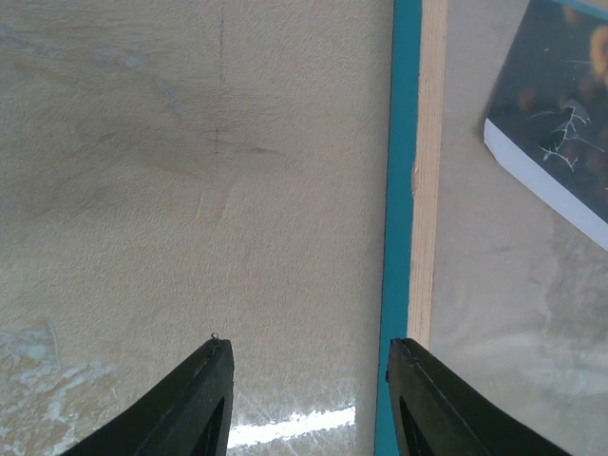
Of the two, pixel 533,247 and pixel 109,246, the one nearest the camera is pixel 109,246.
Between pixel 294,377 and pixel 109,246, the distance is 0.096 m.
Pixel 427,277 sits 0.193 m from the camera.
